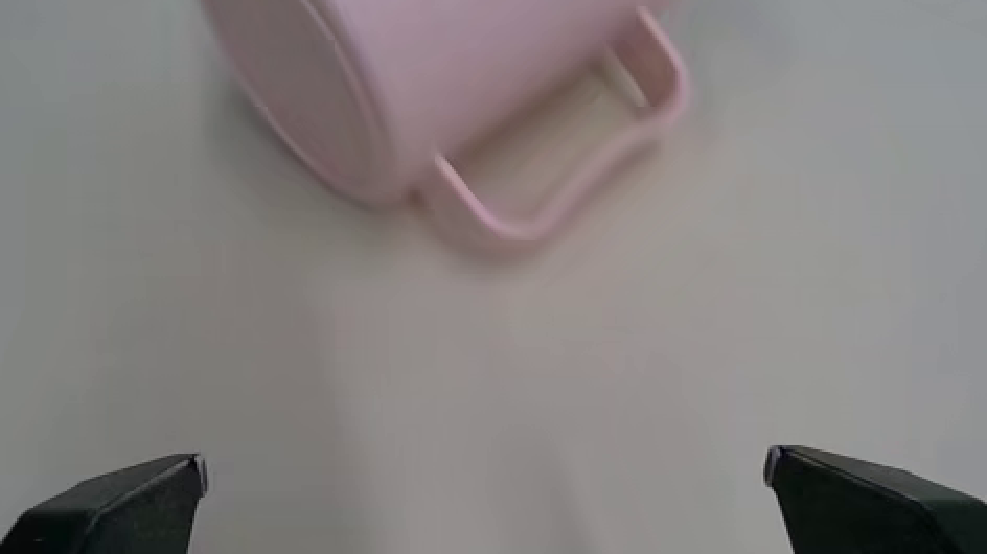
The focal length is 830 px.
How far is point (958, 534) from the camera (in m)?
0.070
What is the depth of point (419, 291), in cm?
21.4
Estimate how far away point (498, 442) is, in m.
0.193
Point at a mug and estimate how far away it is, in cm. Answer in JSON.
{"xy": [387, 32], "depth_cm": 17.1}
